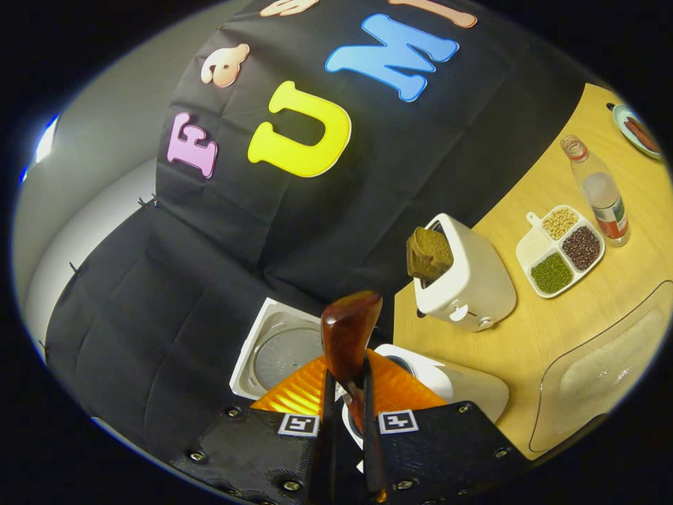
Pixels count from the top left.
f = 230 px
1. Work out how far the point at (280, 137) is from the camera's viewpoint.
62.3 cm
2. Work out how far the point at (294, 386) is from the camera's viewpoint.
9.1 cm
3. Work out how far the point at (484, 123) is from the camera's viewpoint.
43.4 cm
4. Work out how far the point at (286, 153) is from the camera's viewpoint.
65.6 cm
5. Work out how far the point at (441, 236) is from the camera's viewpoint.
39.8 cm
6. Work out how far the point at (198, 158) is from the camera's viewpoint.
78.7 cm
